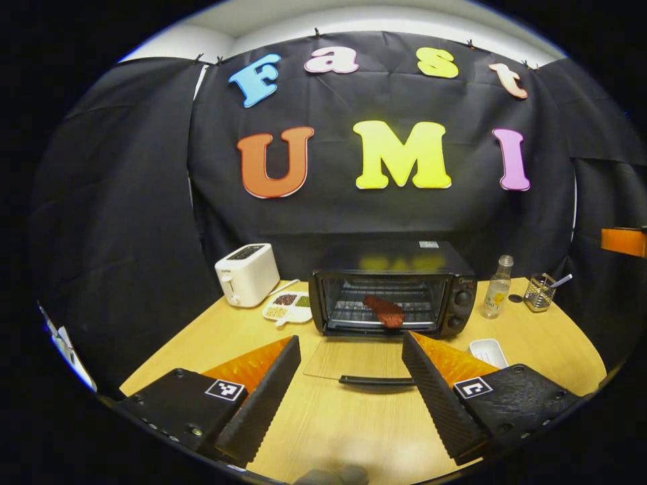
The nearer to the camera, of the surface at (199, 128) and the surface at (518, 149), is the surface at (518, 149).
The distance of the surface at (322, 126) from the surface at (344, 132) is about 3 in.
Between the surface at (322, 126) and the surface at (218, 356), the one lying at greater depth is the surface at (322, 126).
Compared with the surface at (421, 377), the surface at (344, 132) is farther from the lens by 22 in.
Seen from the camera, the surface at (458, 219) lies at a depth of 25 in.
From the surface at (518, 149) to the surface at (421, 377) it is 36 in.
